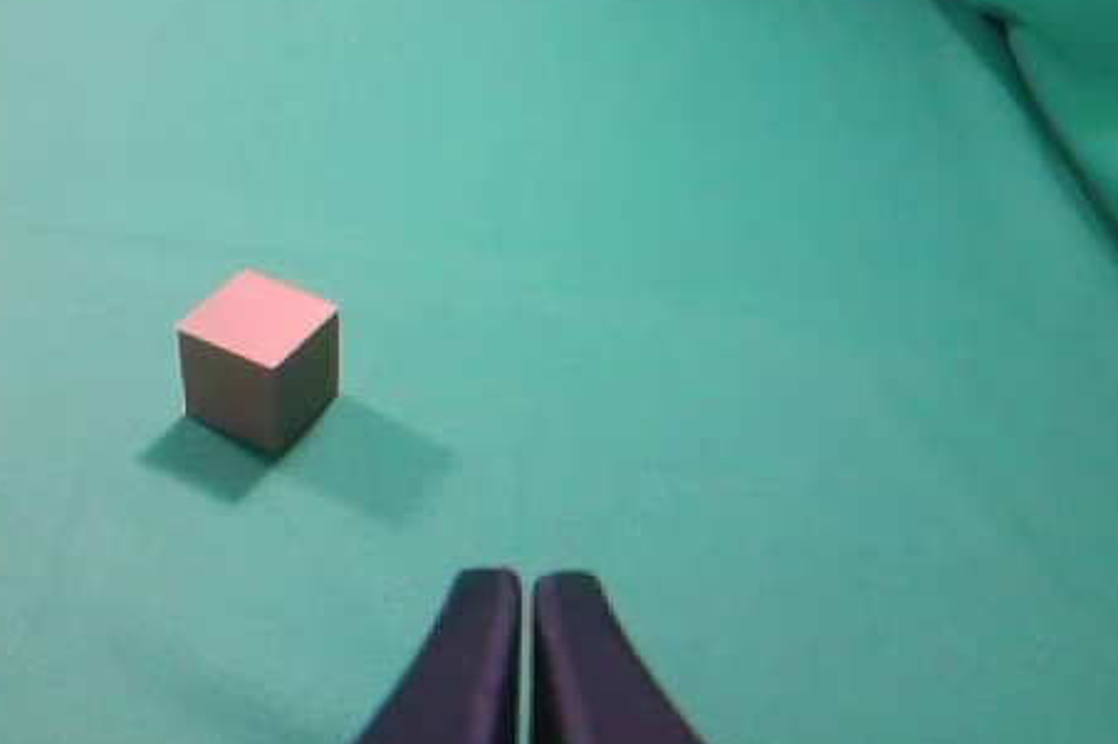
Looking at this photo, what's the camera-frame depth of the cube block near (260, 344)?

Approximately 0.297m

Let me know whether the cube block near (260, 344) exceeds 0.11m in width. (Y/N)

N

